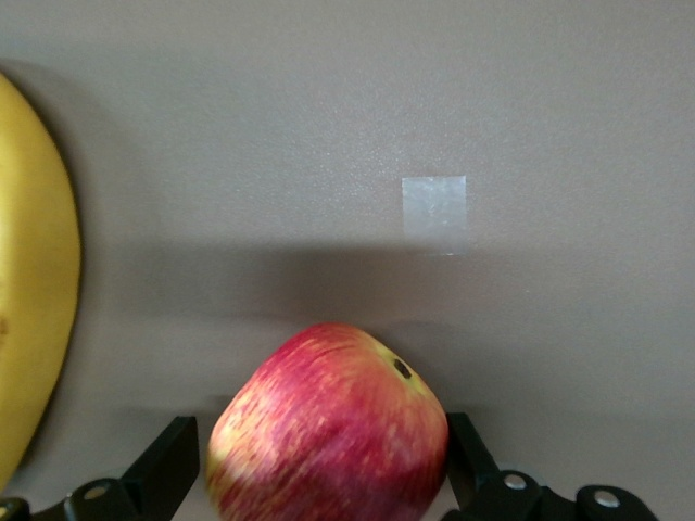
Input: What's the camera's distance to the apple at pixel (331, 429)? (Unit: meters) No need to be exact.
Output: 0.11 m.
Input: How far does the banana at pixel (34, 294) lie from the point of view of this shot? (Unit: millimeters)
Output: 141 mm.
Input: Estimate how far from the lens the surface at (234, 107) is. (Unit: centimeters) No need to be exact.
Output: 15 cm.
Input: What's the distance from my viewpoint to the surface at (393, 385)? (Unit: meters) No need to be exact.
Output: 0.13 m.
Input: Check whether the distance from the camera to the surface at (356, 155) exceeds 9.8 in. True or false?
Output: False.
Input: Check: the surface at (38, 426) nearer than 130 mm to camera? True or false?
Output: False.
